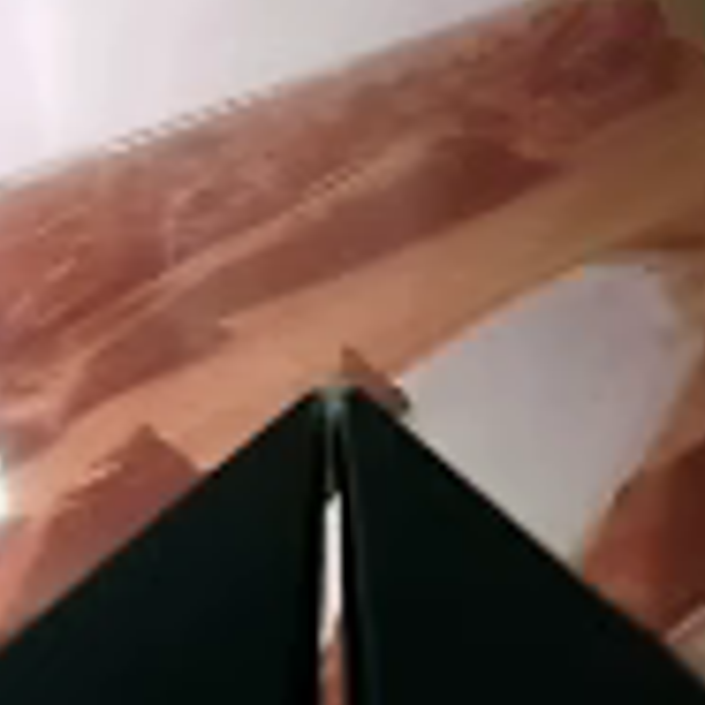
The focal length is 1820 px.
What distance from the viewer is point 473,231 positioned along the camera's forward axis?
3.183ft

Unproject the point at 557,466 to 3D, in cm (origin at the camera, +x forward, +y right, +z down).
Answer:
(90.0, 9.9, 5.5)

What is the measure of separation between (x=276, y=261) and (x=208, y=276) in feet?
0.14

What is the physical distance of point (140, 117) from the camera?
962mm

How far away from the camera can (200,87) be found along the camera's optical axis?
99.1 cm

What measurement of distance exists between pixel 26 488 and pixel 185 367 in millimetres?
109

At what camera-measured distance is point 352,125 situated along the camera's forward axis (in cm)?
98.7

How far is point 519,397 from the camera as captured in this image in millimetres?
915

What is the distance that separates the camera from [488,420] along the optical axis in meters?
0.90

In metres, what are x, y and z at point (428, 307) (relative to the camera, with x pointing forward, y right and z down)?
(0.923, 0.038, -0.023)

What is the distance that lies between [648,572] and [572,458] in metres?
0.07

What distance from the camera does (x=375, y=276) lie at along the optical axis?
92.0 cm

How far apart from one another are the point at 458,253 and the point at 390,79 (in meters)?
0.13

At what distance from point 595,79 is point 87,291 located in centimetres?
38.4

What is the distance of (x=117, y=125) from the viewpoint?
0.95 meters

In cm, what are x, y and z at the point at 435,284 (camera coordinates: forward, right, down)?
(93.4, 4.3, -3.5)

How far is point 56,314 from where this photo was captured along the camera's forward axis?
0.83 meters

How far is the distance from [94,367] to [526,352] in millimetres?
235
